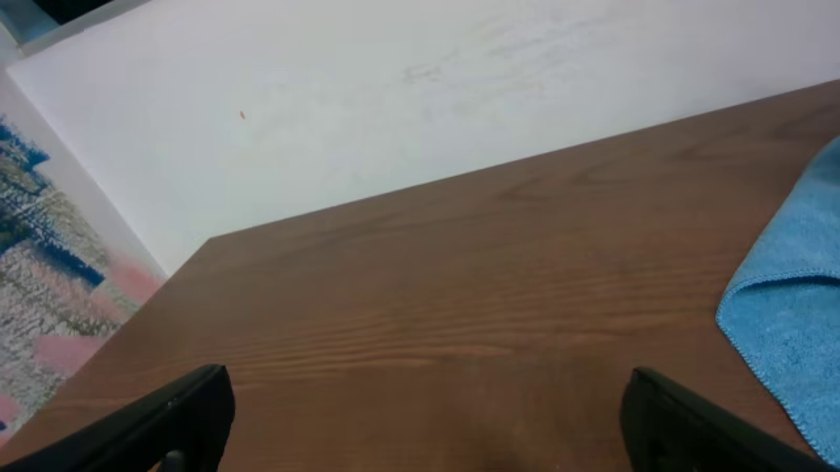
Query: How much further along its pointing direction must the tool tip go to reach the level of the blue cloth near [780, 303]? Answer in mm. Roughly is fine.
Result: 155 millimeters.
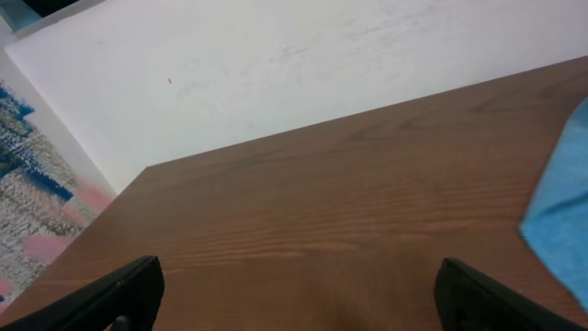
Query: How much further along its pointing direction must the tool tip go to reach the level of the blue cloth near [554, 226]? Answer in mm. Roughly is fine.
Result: 139 millimeters.
